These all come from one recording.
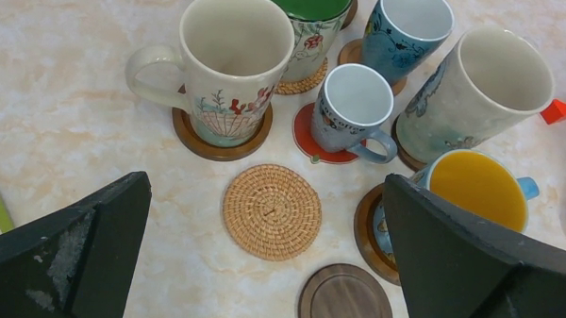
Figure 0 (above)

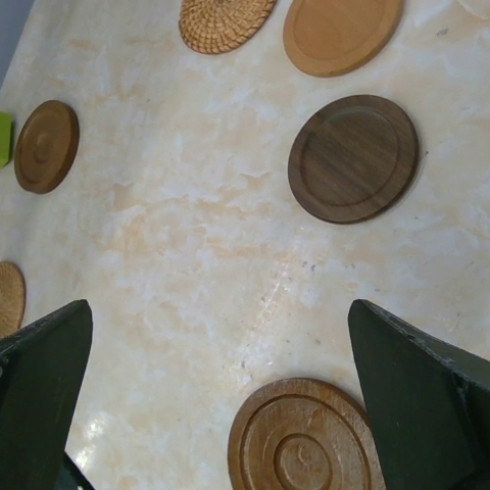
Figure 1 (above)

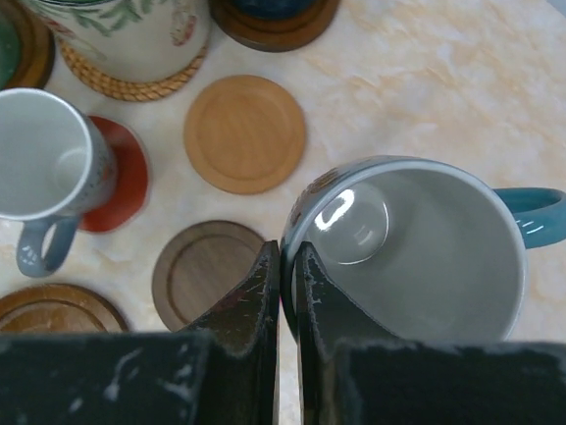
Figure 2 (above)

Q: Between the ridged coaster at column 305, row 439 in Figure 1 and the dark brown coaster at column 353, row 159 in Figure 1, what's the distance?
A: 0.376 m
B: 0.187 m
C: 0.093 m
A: B
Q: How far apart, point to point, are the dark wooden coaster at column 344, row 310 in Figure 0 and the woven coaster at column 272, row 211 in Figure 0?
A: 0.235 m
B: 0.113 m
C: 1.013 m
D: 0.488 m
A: B
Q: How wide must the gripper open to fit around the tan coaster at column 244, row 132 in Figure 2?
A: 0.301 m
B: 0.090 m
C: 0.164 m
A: B
